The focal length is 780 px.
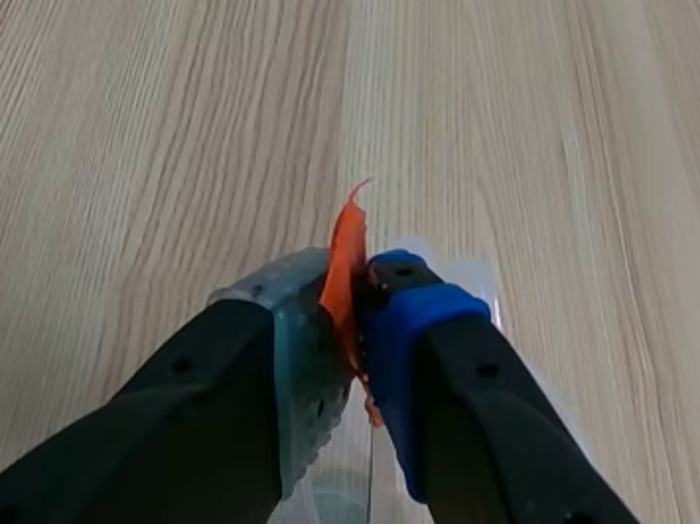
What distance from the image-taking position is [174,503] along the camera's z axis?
81 mm

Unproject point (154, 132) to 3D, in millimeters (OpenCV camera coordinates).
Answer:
(-80, -53, 329)

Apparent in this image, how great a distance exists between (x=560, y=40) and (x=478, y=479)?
0.48 m

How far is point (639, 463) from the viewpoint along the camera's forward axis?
0.35 meters

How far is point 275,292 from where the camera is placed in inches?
4.37

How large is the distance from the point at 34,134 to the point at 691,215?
37.3cm

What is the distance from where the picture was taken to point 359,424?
29.6 cm

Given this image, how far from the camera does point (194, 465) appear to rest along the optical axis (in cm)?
8.5

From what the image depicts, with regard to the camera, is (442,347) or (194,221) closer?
(442,347)

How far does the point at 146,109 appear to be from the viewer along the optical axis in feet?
1.09

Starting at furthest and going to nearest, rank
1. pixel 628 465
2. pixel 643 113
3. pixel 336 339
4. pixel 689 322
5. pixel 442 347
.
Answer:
pixel 643 113 > pixel 689 322 > pixel 628 465 > pixel 336 339 > pixel 442 347

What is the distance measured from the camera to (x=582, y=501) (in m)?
0.07

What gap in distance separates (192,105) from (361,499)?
0.18m

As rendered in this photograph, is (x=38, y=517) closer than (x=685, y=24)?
Yes

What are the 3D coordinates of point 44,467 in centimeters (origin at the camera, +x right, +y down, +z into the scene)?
(-2.8, 1.9, 7.3)

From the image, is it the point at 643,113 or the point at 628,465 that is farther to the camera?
the point at 643,113

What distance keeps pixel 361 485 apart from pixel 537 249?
0.552 ft

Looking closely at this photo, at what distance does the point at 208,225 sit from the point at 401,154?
0.374 ft

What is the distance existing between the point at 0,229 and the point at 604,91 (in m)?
0.38

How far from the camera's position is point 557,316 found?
0.37 metres

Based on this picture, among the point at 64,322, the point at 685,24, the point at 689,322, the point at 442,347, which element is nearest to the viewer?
the point at 442,347

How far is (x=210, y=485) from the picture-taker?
8.9 cm

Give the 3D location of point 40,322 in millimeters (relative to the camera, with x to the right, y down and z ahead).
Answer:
(-103, 20, 268)
